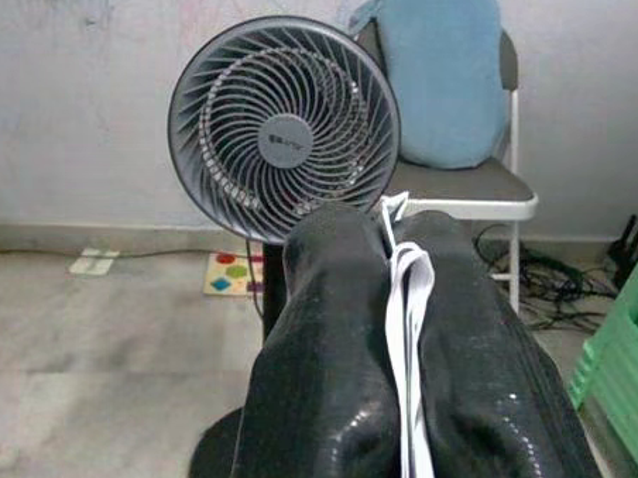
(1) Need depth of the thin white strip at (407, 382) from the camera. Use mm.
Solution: about 62 mm
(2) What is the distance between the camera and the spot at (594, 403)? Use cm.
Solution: about 115.2 cm
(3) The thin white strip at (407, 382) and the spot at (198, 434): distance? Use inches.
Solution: about 42.4 in
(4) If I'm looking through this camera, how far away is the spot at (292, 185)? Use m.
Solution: about 0.638 m
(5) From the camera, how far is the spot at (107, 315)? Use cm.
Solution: about 131.2 cm
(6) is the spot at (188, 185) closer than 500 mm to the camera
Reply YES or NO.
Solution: NO
